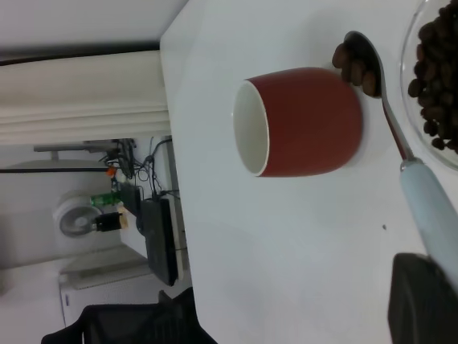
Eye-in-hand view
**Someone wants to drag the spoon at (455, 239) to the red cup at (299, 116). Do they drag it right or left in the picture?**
left

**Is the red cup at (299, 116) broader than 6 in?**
no

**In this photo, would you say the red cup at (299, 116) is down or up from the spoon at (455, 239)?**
up

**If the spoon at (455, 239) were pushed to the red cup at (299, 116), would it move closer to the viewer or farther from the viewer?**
farther

